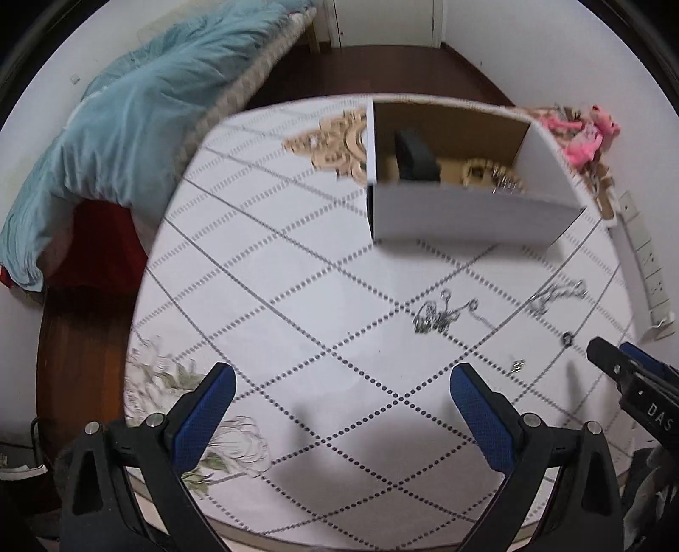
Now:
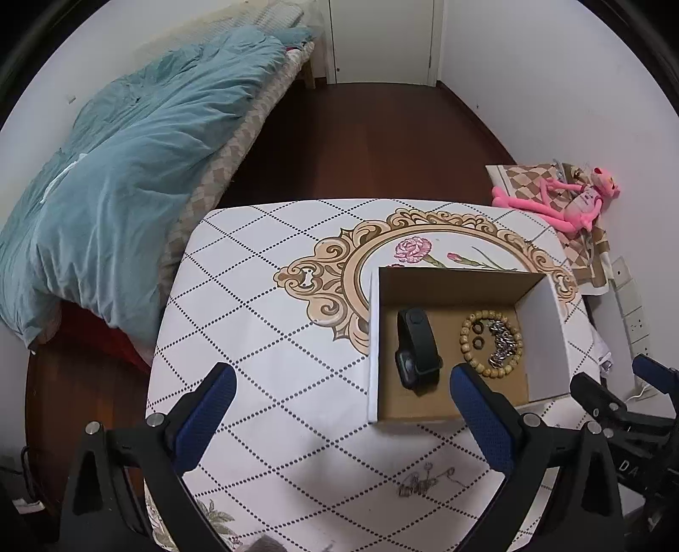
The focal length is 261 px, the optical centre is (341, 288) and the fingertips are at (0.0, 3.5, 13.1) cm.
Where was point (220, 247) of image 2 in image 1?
[232, 136]
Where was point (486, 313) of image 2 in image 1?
[485, 161]
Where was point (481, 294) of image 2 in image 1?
[480, 145]
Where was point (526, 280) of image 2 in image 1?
[520, 127]
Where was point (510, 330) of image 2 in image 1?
[511, 179]
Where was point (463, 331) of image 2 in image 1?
[463, 168]
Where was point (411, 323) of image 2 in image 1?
[406, 135]
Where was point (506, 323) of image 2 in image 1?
[507, 173]
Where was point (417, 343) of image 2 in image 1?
[415, 154]
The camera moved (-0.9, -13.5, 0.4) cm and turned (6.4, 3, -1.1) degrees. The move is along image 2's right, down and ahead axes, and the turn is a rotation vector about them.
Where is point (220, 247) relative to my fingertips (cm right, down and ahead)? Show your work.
Match in image 1: (232, 136)
Lens distortion: too large to triangulate
Depth by eye ≈ 31.8 cm
Right of the camera ≈ -16.0 cm
Down from the camera ≈ -5.5 cm
Offset = (right, down, depth) - fingertips = (-16.0, -5.5, 31.8) - (0.0, 3.5, 13.1) = (-16.0, -9.0, 18.7) cm
If I closed now, would that point be between the fingertips? no
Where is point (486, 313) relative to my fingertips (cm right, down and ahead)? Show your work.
Match in image 1: (485, 161)
Lens distortion: too large to triangulate
Depth by eye ≈ 24.5 cm
Right of the camera ≈ 15.4 cm
Down from the camera ≈ 2.6 cm
Offset = (right, down, depth) - fingertips = (15.4, 2.6, 24.5) - (0.0, 3.5, 13.1) = (15.4, -0.9, 11.4) cm
If I closed now, would that point be between the fingertips? no
